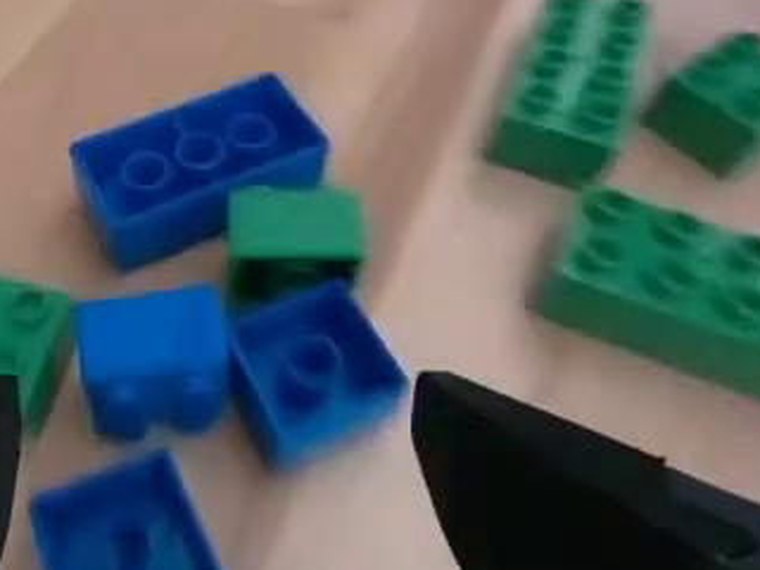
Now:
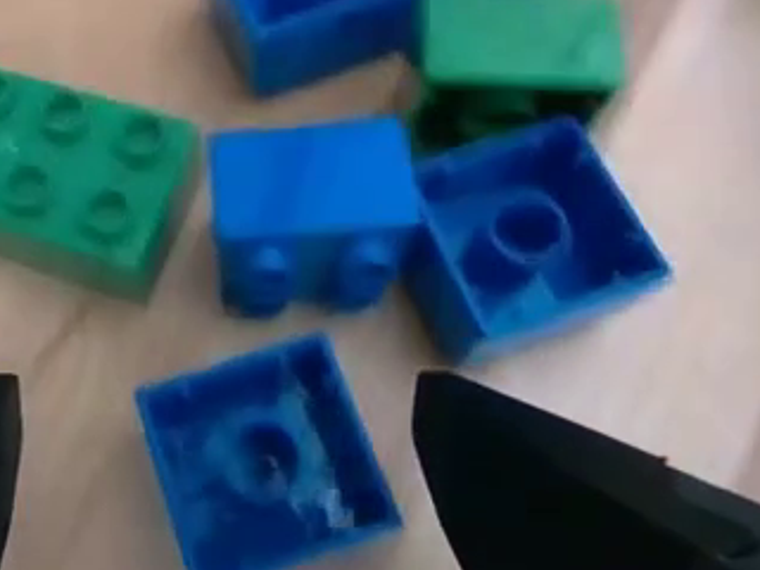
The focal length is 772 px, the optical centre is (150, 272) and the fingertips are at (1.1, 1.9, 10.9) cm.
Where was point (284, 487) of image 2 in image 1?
out of view
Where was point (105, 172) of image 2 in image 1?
[0, 335]
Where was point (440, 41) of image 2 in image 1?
[240, 228]
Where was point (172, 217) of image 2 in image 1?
[54, 368]
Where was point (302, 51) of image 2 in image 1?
[148, 237]
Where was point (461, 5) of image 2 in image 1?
[254, 202]
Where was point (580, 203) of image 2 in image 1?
[348, 340]
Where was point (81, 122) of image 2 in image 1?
out of view
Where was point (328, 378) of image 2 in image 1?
[172, 484]
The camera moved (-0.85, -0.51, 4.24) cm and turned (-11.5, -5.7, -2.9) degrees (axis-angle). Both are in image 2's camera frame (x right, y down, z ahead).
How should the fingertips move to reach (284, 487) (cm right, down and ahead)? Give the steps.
Match in image 1: out of view, so can't triangulate
Estimated depth ≈ 11.4 cm
Right of the camera = (x - centre x) * depth / focal length = (284 - 150) * 11.4 / 772 = 2.0 cm
Down from the camera = (y - centre y) * depth / focal length = (487 - 272) * 11.4 / 772 = 3.2 cm
Offset = (right, down, depth) - fingertips = (2.0, 3.2, 11.4) - (1.1, 1.9, 10.9) = (0.9, 1.3, 0.5) cm
Between the fingers? maybe
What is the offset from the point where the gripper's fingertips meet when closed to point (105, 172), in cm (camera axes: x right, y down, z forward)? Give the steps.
Match in image 1: (0, 335)
Lens distortion: small
Without the rotation = (0, 335) rotated by (11.5, 5.7, 2.9) degrees = (79, 174)
Shift in x = 79 - 105 = -26 px
Pixels from centre = 79 - 150 = -71 px
Depth = (focal length * move right - pixels from centre * move ahead) / shift = (772 * (-0.85) - (-71) * 4.24) / (-26) = (-656.2 - (-301.04)) / (-26) = -355.16 / (-26) = 13.7 cm
Right of the camera = (x - centre x) * depth / focal length = (105 - 150) * 13.7 / 772 = -0.8 cm
Down from the camera = (y - centre y) * depth / focal length = (172 - 272) * 13.7 / 772 = -1.8 cm
Offset = (right, down, depth) - fingertips = (-0.8, -1.8, 13.7) - (1.1, 1.9, 10.9) = (-1.9, -3.7, 2.8) cm
Between the fingers? no
